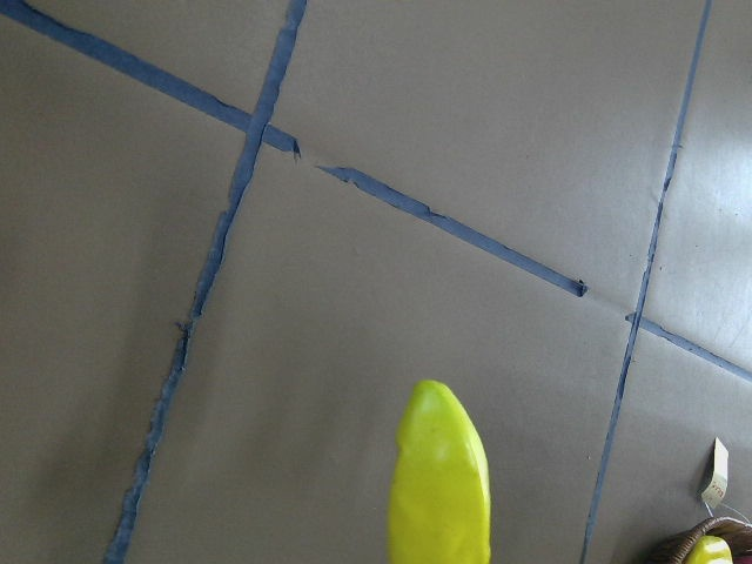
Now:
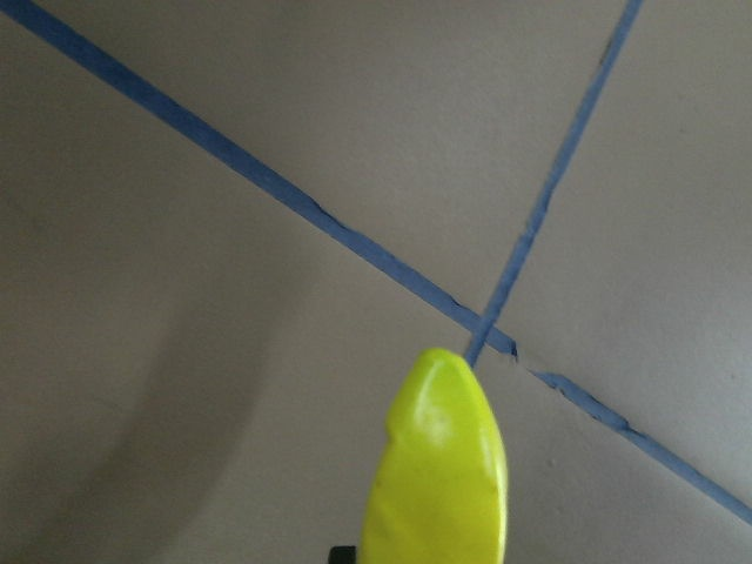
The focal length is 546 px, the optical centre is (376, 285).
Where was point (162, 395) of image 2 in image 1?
out of view
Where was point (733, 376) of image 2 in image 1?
[526, 156]
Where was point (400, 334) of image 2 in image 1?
[163, 140]
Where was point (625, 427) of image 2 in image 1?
[427, 212]
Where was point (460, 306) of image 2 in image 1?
[226, 106]
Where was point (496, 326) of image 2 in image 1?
[271, 124]
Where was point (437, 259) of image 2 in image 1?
[188, 57]
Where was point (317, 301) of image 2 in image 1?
[55, 112]
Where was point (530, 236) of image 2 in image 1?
[290, 28]
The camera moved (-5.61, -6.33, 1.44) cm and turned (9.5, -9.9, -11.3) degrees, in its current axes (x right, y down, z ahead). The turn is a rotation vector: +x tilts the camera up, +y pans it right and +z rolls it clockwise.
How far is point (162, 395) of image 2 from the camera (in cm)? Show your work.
In image 1: out of view, so can't triangulate
Depth by eye ≈ 22.9 cm
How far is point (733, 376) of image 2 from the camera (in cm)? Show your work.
In image 1: (526, 156)
Lens distortion: small
With the camera's turn undone = (526, 156) rotated by (-9.5, 9.9, 11.3) degrees = (644, 286)
Parallax in y = 286 - 376 = -90 px
Pixels from centre = 286 - 285 = 1 px
Depth = (focal length * move down - pixels from centre * move ahead) / parallax = (546 * (-6.33) - 1 * 1.44) / (-90) = (-3456.18 - 1.44) / (-90) = -3457.62 / (-90) = 38.4 cm
